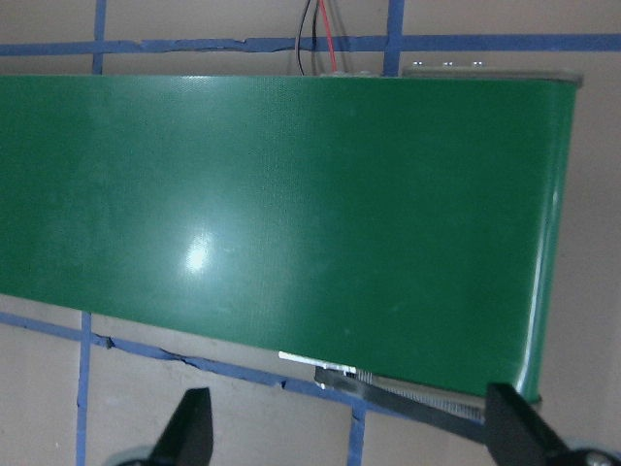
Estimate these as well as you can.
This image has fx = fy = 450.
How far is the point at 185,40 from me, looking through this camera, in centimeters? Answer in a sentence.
It's about 33.2 cm away.
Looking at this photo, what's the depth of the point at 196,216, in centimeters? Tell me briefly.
Roughly 26.1 cm.
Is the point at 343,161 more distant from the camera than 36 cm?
no
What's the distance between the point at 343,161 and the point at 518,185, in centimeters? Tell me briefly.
8.5 cm
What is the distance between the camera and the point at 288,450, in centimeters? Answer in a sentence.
The camera is 32.7 cm from the point at 288,450.
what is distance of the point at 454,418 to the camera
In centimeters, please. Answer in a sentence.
The camera is 22.9 cm from the point at 454,418.
